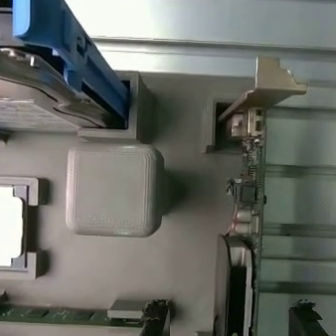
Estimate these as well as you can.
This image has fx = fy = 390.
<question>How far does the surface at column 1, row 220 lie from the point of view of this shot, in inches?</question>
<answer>About 10.0 in from the camera.</answer>
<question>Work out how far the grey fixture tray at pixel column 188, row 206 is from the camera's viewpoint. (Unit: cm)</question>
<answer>I'd estimate 26.0 cm.</answer>
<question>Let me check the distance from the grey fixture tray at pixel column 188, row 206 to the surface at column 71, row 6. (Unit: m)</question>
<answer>Around 0.156 m.</answer>
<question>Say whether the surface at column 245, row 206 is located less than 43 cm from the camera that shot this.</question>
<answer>Yes.</answer>
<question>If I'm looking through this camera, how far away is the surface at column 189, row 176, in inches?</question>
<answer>10.3 in from the camera.</answer>
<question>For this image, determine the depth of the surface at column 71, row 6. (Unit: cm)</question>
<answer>The depth is 28.0 cm.</answer>
